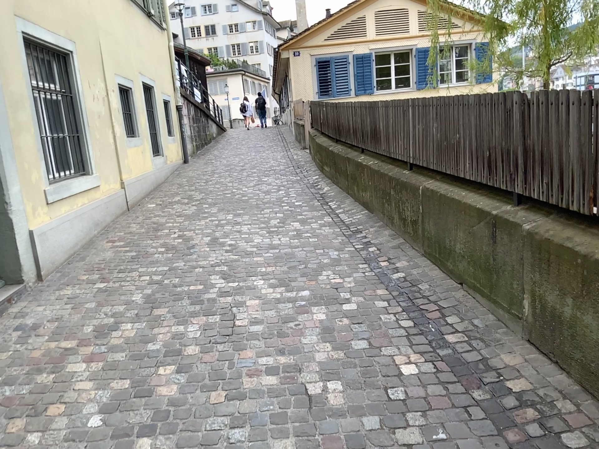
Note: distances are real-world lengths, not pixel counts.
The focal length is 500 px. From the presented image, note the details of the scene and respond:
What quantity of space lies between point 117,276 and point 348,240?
2163 mm

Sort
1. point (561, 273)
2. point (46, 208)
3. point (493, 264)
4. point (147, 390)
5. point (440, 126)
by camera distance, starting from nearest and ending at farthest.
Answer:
point (561, 273) → point (147, 390) → point (493, 264) → point (440, 126) → point (46, 208)

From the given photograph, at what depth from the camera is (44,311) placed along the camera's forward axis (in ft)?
11.8

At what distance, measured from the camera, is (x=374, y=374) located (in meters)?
2.60

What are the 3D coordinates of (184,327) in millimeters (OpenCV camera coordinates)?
(-711, 667, 3230)

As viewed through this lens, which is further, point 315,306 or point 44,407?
point 315,306

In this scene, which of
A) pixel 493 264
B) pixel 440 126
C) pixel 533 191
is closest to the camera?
pixel 533 191

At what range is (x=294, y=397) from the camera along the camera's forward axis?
7.97 feet

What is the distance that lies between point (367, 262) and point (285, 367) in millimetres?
1762

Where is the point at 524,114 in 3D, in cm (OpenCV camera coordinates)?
(126, -60, 272)

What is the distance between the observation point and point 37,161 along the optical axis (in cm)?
460

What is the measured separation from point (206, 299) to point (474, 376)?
195cm

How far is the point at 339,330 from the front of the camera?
10.2 ft

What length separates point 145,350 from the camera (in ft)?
9.68

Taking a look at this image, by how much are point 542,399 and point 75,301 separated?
3.13 m

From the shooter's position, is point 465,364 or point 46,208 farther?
point 46,208

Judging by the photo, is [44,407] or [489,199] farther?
[489,199]

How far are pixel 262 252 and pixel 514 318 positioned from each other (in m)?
2.41

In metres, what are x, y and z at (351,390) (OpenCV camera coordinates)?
(0.28, 0.82, 2.47)

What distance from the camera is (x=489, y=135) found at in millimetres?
3129

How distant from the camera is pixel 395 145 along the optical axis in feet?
16.4

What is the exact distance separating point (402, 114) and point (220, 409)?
331 centimetres

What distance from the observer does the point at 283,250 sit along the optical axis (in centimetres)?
473
